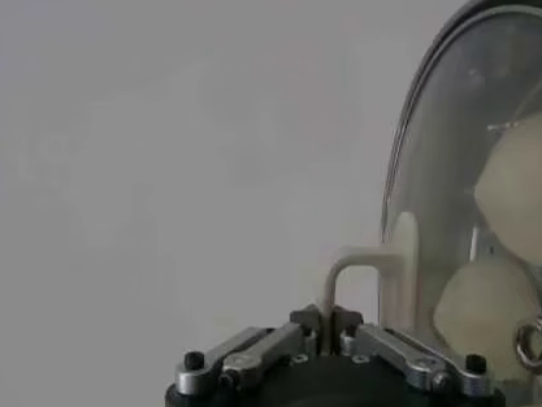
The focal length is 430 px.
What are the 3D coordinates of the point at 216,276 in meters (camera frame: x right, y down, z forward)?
(-0.071, 0.095, 0.564)

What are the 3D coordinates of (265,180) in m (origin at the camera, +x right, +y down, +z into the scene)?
(-0.006, -0.031, 0.570)

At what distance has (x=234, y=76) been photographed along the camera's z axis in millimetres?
572

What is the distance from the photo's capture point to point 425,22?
584 millimetres

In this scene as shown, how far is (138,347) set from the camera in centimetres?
56.1

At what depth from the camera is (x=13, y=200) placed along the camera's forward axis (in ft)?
1.846

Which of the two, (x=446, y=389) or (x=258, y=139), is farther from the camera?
(x=258, y=139)

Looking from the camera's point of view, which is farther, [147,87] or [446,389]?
[147,87]

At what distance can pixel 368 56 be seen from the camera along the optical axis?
1.902 feet

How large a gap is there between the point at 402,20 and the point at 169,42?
1.037ft

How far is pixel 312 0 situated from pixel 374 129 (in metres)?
0.193

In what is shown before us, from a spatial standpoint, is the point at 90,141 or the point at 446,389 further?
the point at 90,141

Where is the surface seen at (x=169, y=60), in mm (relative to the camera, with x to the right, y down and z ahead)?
(-131, -185, 569)

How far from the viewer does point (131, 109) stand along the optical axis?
56.6cm

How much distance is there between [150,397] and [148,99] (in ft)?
1.265

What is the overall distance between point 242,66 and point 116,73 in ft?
0.531

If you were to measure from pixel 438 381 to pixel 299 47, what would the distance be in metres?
0.512

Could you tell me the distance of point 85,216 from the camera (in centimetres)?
56.3

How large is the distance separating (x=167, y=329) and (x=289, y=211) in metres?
0.221

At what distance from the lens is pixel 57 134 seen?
0.564 meters

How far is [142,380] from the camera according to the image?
22.02 inches
